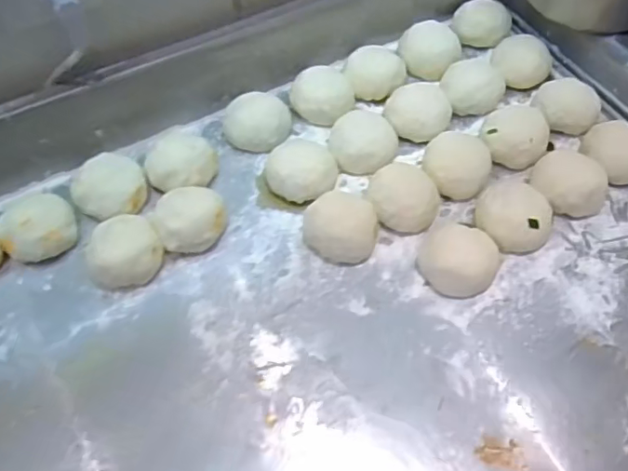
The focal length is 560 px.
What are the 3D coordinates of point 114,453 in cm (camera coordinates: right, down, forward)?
(-16.8, 18.5, 47.8)

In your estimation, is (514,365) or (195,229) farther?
(195,229)

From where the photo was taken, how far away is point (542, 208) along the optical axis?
0.546 metres

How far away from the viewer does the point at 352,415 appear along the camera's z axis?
491 mm

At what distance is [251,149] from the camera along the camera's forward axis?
2.074 ft

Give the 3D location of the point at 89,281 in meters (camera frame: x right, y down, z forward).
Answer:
(-0.225, 0.046, 0.569)

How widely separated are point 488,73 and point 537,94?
0.071m

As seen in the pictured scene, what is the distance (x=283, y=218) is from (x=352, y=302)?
0.121 metres

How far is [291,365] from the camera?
517mm

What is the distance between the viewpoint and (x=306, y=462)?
1.555 feet

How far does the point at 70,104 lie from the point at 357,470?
1.490 feet

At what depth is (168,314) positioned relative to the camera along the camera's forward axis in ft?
1.790

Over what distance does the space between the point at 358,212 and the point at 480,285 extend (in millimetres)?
136

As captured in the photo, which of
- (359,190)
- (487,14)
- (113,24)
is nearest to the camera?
(113,24)

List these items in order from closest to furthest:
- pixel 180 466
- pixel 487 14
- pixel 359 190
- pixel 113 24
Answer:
pixel 180 466
pixel 113 24
pixel 359 190
pixel 487 14

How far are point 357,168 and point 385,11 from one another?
0.226 metres

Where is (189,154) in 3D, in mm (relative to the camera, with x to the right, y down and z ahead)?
(-135, -87, 610)

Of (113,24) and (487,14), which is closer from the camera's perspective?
(113,24)

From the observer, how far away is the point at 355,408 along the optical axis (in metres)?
0.495

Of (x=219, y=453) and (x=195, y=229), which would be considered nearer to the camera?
(x=219, y=453)

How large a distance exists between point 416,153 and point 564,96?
0.609ft

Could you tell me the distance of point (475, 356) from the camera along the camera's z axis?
51.1 centimetres

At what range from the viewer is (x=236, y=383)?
1.669 feet
